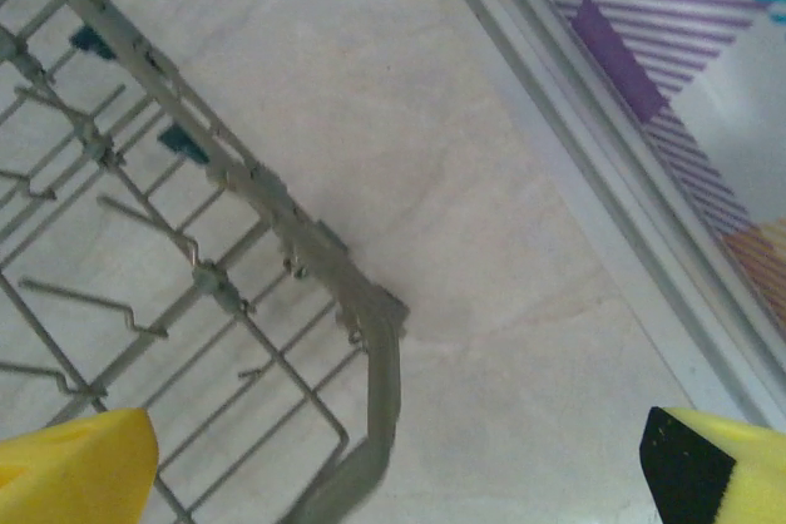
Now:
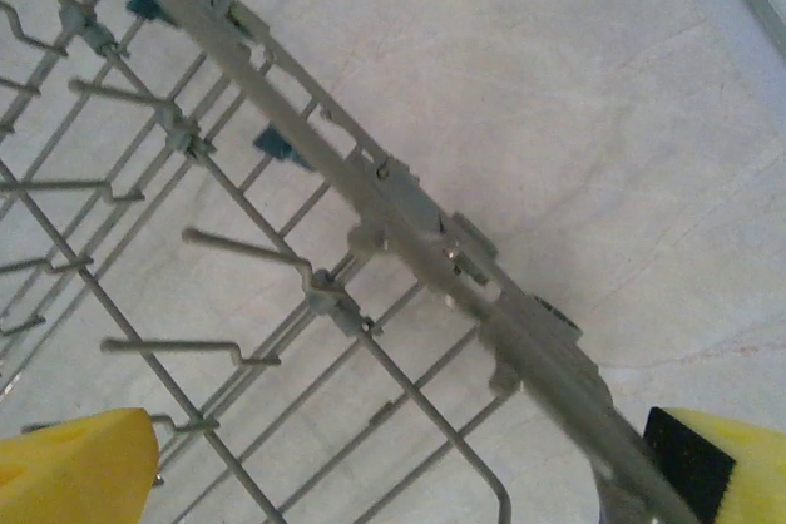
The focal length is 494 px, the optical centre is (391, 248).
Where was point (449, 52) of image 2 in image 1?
[317, 105]
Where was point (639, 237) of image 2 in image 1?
[456, 242]
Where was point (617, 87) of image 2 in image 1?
[438, 135]
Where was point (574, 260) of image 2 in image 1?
[410, 260]
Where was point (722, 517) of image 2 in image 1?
on the gripper
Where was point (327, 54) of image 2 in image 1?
[221, 103]
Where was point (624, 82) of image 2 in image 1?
[443, 131]
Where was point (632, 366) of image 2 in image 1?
[454, 340]
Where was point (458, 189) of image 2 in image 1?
[323, 209]
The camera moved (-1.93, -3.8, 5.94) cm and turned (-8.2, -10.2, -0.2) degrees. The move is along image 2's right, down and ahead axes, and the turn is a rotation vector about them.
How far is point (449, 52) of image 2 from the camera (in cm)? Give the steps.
Match in image 1: (317, 105)
Lens distortion: small
With the camera's turn undone = (317, 105) rotated by (8.2, 10.2, 0.2) degrees = (405, 26)
Parallax in x = 405 − 449 = -44 px
Pixels from centre = 405 − 391 = 14 px
Depth = (focal length × move right − pixels from centre × move ahead) ÷ parallax = (494 × (-1.93) − 14 × 5.94) ÷ (-44) = (-953.42 − 83.16) ÷ (-44) = -1036.58 ÷ (-44) = 23.6 cm
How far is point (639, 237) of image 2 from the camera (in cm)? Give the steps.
Match in image 1: (456, 242)
Lens distortion: small
With the camera's turn undone = (456, 242) rotated by (8.2, 10.2, 0.2) degrees = (550, 169)
Parallax in x = 550 − 639 = -89 px
Pixels from centre = 550 − 391 = 159 px
Depth = (focal length × move right − pixels from centre × move ahead) ÷ parallax = (494 × (-1.93) − 159 × 5.94) ÷ (-89) = (-953.42 − 944.46) ÷ (-89) = -1897.88 ÷ (-89) = 21.3 cm
